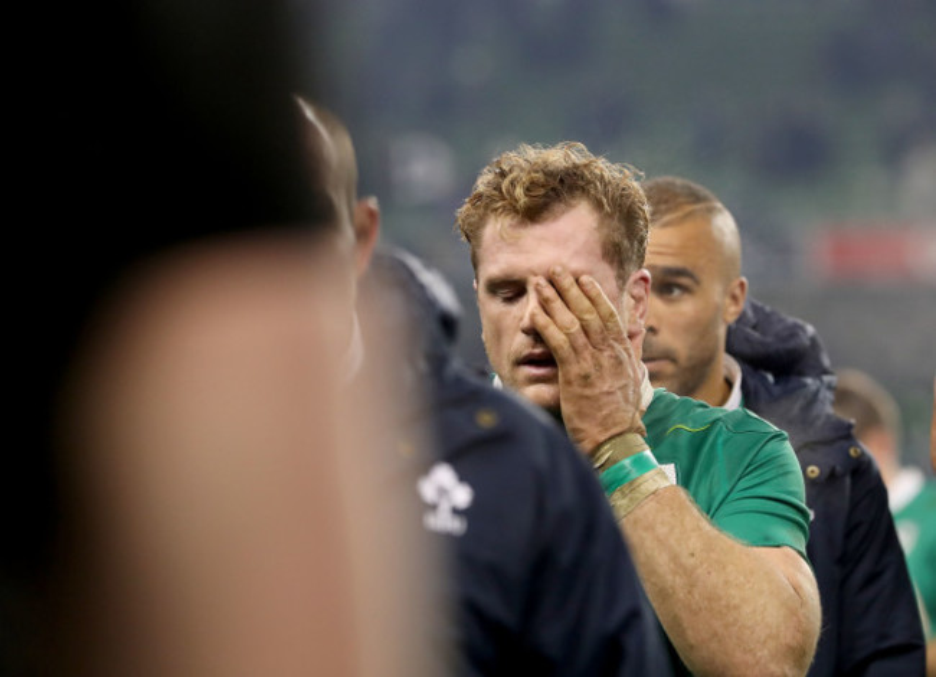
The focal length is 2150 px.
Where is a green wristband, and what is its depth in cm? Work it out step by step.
Location: (628, 471)
Edge pixels: (602, 486), (654, 457)
Size in the image = √((654 − 602)² + (486 − 457)²) = 60 px
Physical size ≈ 6.5 cm
Depth = focal length × physical size ÷ size in the image = 2150 × 6.5 ÷ 60 = 232.9 cm
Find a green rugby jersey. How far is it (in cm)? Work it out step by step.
Location: (732, 468)
Edge pixels: (653, 399), (808, 536)
Size in the image = √((808 − 653)² + (536 − 399)²) = 207 px
Physical size ≈ 24.1 cm
Depth = focal length × physical size ÷ size in the image = 2150 × 24.1 ÷ 207 = 250.3 cm
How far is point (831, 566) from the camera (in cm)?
291.6
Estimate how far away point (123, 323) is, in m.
1.393
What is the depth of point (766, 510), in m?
2.440
